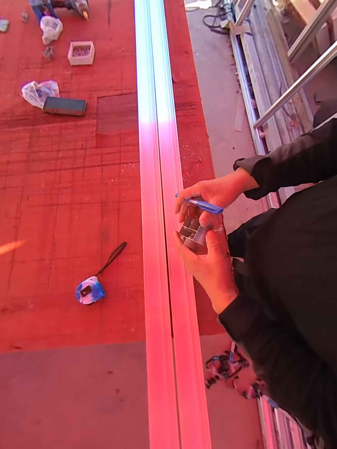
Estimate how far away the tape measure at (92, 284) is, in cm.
54.8
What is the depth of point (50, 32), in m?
0.819
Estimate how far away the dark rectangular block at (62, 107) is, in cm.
74.5
